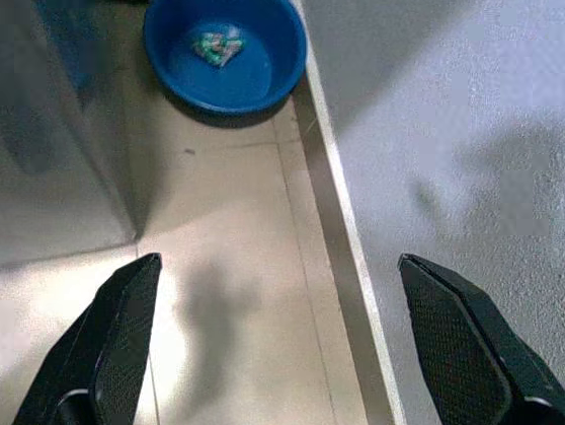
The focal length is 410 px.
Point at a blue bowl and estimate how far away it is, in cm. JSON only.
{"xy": [271, 59], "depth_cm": 81.5}
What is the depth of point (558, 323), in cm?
31.8
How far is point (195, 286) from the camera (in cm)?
68.7
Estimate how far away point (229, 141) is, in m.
0.79
